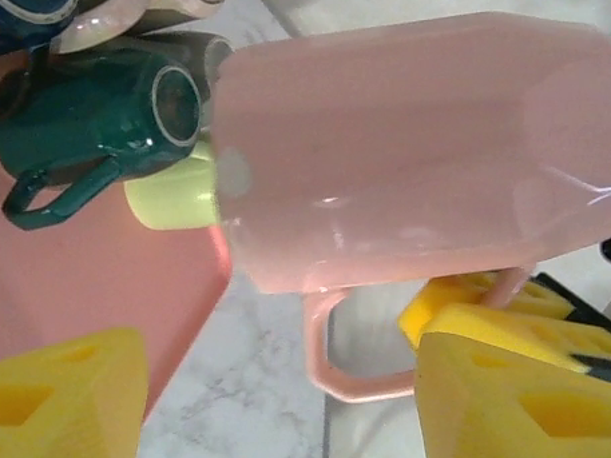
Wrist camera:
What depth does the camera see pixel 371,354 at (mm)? Roughly 870 mm
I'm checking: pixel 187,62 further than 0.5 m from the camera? No
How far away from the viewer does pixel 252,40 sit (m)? Roughly 0.626 m
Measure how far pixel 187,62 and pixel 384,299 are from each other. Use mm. Roughly 620 mm
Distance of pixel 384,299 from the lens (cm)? Roughly 87.9 cm
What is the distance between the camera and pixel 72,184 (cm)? Roughly 28.7 cm
